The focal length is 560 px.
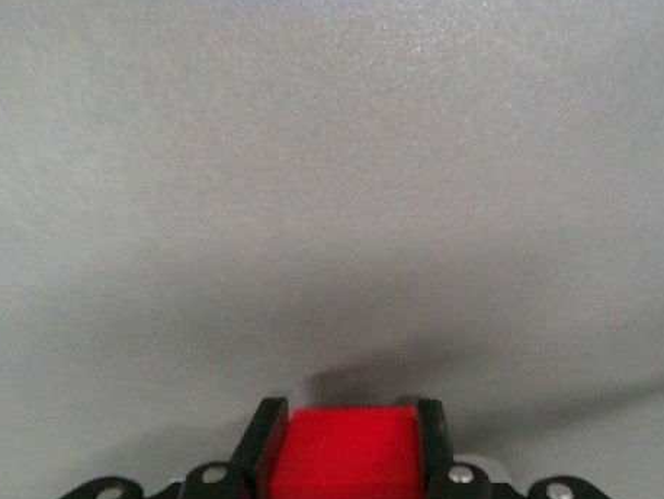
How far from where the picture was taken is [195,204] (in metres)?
0.16

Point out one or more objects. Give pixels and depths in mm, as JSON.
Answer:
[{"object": "red cube", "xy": [343, 486], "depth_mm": 125}]

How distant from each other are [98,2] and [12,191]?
5.8 cm

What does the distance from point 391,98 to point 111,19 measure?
0.08 m

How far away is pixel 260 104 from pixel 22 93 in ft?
0.22

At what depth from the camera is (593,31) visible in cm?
14.1

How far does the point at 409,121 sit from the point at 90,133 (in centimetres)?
8.8

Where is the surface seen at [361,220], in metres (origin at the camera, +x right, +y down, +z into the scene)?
(0.008, -0.008, 0.158)

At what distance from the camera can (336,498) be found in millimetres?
126

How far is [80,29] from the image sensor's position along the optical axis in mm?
155

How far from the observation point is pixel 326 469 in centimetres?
13.1

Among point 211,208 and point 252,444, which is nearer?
point 252,444

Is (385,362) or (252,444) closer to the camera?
(252,444)

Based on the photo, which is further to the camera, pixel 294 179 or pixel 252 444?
pixel 294 179

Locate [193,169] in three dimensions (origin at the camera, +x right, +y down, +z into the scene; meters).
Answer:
(-0.038, -0.022, 0.159)

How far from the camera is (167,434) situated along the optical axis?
177 millimetres

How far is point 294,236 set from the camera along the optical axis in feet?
0.53

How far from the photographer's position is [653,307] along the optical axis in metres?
0.15
